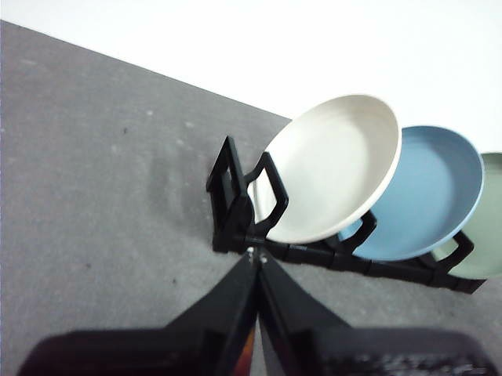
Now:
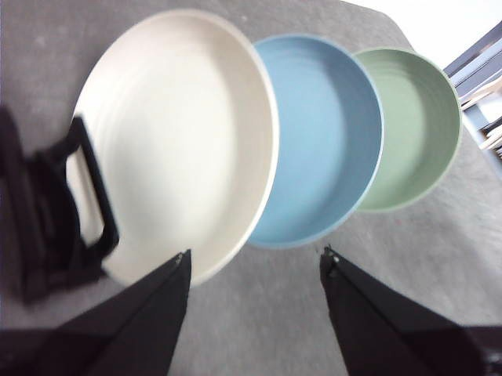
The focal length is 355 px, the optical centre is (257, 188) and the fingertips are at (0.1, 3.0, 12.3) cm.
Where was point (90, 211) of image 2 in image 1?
[265, 205]
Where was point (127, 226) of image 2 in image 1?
[286, 219]
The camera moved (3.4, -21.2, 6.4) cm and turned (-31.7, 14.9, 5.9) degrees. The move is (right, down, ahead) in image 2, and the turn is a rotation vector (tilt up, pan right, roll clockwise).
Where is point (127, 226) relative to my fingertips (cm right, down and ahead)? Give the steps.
In image 1: (286, 219)
Lens distortion: small
Without the rotation = (286, 219) rotated by (31.7, -14.9, -5.9) degrees = (180, 9)
Disparity in y = 9 - 226 = -217 px
Pixels from centre = 9 - 188 = -179 px
Depth = (focal length · move down - pixels from centre · move ahead) / disparity = (355 · (-21.2) - (-179) · 6.4) / (-217) = (-7526 - (-1145.6)) / (-217) = -6380.4 / (-217) = 29.4 cm
Right of the camera = (x - centre x) · depth / focal length = (127 - 257) · 29.4 / 355 = -10.8 cm
Down from the camera = (y - centre y) · depth / focal length = (226 - 188) · 29.4 / 355 = 3.1 cm
From the fingertips = (right, down, depth) - fingertips = (-10.8, 3.1, 29.4) - (0.1, 3.0, 12.3) = (-10.9, 0.1, 17.1) cm
Between the fingers? no
